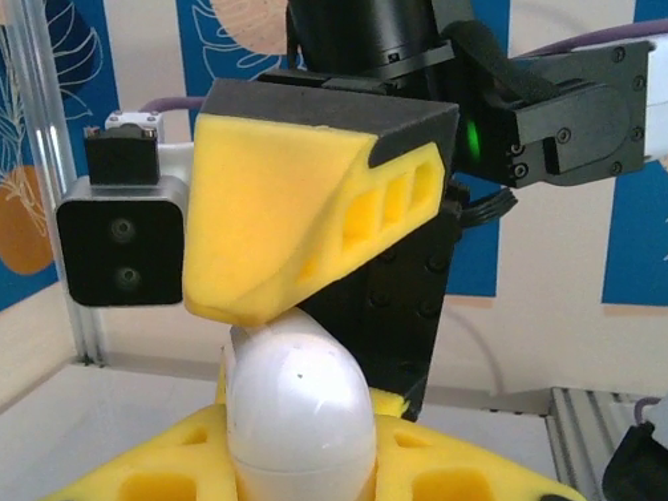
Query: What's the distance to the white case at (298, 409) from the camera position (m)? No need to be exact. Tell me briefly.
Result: The white case at (298, 409) lies at roughly 0.07 m from the camera.
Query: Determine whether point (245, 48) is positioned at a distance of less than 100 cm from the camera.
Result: yes
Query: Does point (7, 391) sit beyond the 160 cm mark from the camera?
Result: no
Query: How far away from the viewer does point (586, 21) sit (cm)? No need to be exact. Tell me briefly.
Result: Looking through the camera, point (586, 21) is about 58 cm away.
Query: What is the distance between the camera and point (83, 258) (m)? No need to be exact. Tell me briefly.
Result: Point (83, 258) lies at roughly 0.17 m from the camera.
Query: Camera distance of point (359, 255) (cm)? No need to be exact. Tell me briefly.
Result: Point (359, 255) appears at a camera distance of 10 cm.
